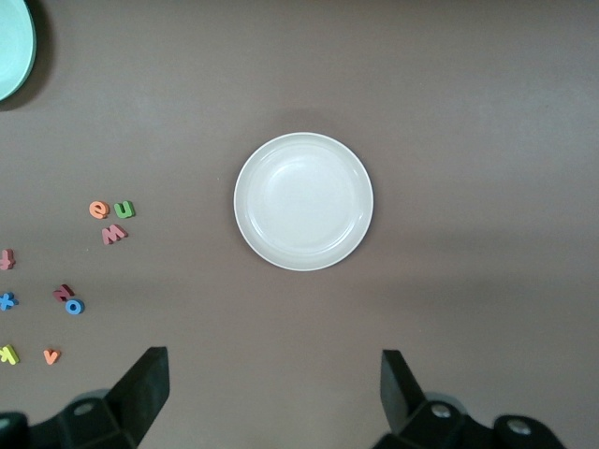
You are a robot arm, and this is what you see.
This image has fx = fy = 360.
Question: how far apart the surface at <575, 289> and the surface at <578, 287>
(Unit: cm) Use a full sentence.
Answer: A straight line from the surface at <575, 289> to the surface at <578, 287> would be 0.6 centimetres long.

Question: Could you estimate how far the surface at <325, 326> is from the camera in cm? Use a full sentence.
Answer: Measured from the camera, the surface at <325, 326> is 57.6 centimetres away.

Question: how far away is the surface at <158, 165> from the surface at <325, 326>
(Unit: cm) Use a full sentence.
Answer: The segment joining the surface at <325, 326> and the surface at <158, 165> has a length of 35.7 centimetres.

